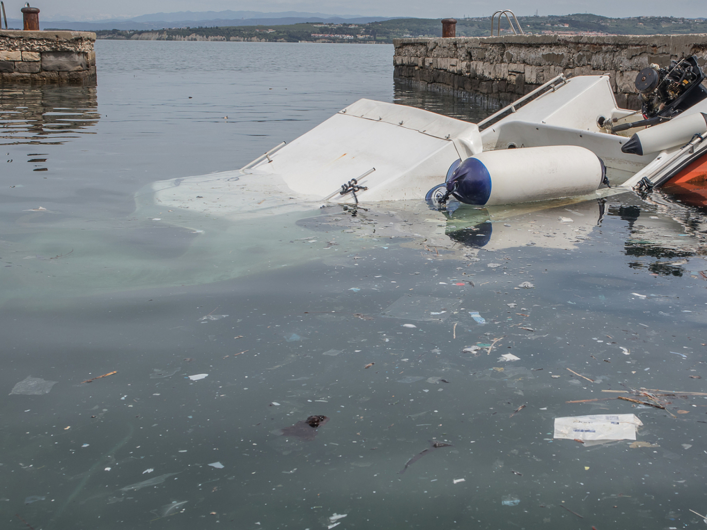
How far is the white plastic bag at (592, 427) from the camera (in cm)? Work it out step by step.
Opposite edges: (554, 424), (642, 424)
Real size ≈ 31.1 cm
Apparent size = 642 − 554 = 88 px
Focal length ≈ 700 px
Depth = focal length × real size ÷ apparent size = 700 × 31.1 ÷ 88 = 247.4 cm
